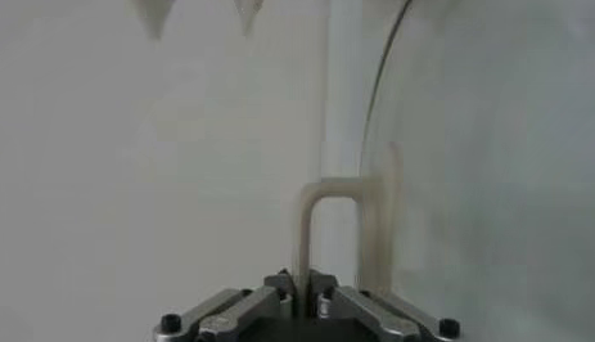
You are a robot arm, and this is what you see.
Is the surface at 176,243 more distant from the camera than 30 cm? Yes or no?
Yes.
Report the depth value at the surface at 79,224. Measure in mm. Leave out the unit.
556
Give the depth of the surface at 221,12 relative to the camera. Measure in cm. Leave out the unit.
56.0
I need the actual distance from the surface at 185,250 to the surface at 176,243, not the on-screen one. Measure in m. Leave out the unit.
0.015
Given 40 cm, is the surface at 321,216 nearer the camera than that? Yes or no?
No.
